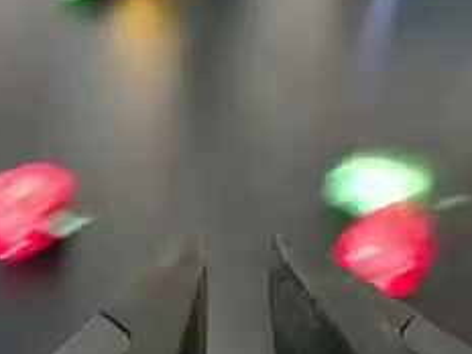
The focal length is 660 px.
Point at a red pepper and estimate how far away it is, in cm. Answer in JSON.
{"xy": [385, 249], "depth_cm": 23.4}
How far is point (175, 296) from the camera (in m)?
0.079
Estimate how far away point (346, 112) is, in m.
0.340
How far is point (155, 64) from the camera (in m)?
0.367
